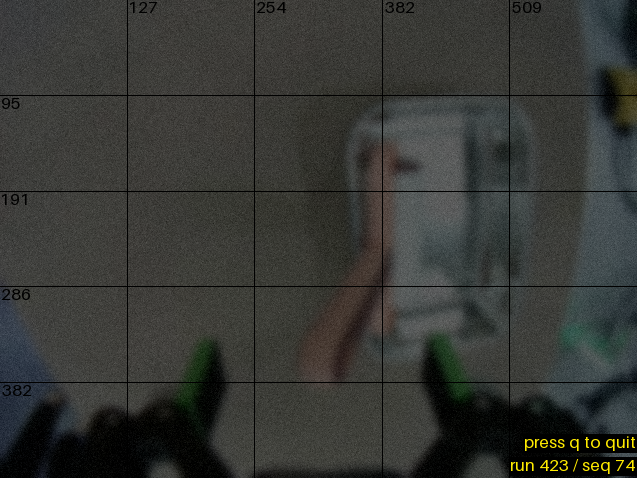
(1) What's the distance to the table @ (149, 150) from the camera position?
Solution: 24 cm.
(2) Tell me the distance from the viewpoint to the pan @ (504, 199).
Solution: 25 cm.
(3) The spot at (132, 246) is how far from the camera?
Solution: 27 cm.
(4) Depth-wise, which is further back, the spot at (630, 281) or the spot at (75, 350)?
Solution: The spot at (630, 281).
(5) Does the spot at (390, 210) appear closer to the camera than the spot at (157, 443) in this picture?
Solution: No.
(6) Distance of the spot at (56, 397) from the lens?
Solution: 137 cm.
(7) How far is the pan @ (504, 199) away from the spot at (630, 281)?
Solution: 55 cm.
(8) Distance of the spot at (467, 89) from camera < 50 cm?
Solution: Yes.
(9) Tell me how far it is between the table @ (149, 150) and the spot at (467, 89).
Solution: 24 cm.
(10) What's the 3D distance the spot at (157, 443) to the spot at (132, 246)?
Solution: 22 cm.
